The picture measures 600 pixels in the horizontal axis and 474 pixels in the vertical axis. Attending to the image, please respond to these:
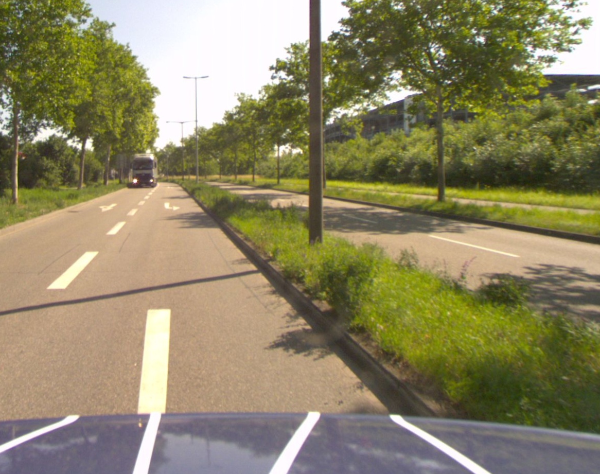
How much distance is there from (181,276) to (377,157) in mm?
49011

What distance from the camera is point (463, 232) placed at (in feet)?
49.2

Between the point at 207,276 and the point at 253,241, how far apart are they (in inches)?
47.3

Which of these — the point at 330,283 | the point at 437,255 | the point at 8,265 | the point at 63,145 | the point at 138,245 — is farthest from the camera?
the point at 63,145

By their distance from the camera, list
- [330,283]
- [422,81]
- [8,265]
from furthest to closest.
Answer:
[422,81]
[8,265]
[330,283]

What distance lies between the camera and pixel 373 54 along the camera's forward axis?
2055 centimetres

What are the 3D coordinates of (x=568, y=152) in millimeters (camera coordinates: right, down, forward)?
(13842, -4949, 31243)

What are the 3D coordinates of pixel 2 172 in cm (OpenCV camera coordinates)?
(-2062, -420, 2817)

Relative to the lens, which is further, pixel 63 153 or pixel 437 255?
pixel 63 153

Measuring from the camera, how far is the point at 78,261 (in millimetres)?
8453

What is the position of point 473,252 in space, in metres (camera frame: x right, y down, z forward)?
(3.31, 0.25, 11.46)

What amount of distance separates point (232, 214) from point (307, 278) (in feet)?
28.3

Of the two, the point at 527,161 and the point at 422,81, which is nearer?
the point at 422,81

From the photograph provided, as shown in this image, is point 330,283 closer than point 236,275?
Yes

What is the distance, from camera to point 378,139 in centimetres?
6746

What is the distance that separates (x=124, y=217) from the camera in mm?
17038

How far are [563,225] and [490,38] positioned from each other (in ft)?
25.4

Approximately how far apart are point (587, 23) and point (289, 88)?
1886 centimetres

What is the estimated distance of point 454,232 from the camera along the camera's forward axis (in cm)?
1514

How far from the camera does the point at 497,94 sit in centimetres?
1946

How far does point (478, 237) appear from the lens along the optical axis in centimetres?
1424

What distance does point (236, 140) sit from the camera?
2473 inches

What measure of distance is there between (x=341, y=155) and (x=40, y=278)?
6602cm
